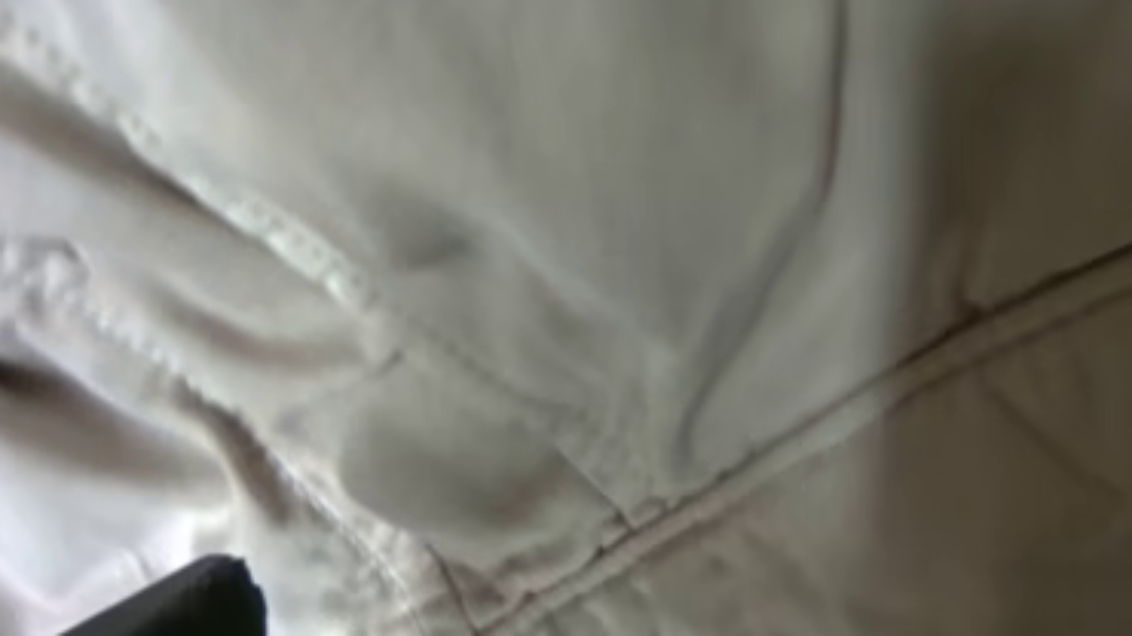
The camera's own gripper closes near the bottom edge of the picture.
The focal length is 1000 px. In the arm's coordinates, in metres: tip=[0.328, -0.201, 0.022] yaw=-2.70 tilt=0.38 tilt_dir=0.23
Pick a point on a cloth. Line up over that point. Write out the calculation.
Cloth: pixel (628, 184)
Where the gripper would land: (732, 553)
Error right in the image ≈ -0.012 m
Error up in the image ≈ 0.039 m
Image right, in the arm's axes = (cos(yaw), sin(yaw)) = (cos(-2.70), sin(-2.70)) = (-0.904, -0.427)
Image up, in the arm's axes = (-sin(yaw), cos(yaw)) = (0.427, -0.904)
Move = error right · image right + error up · image up = -0.012 · (-0.904, -0.427) + 0.039 · (0.427, -0.904) = (0.028, -0.030) m
Goal = tip + move = (0.328, -0.201) + (0.028, -0.030) = (0.356, -0.231) m
Length of the move = √(0.028² + (-0.030)²) = 0.041 m
Lined up before the move (within 0.02 m)? 0.041 ≥ 0.02, so no
